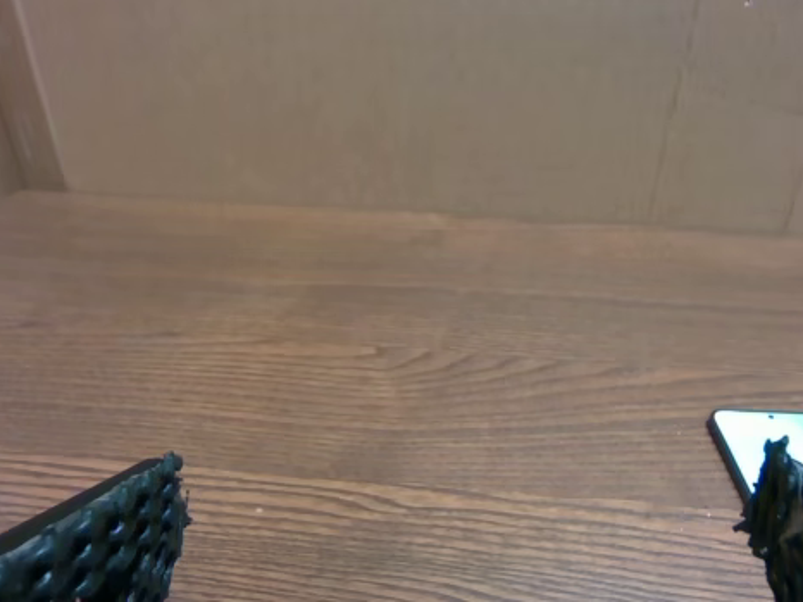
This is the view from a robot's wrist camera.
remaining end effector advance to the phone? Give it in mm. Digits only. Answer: 194
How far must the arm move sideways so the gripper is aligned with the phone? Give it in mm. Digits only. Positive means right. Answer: +176
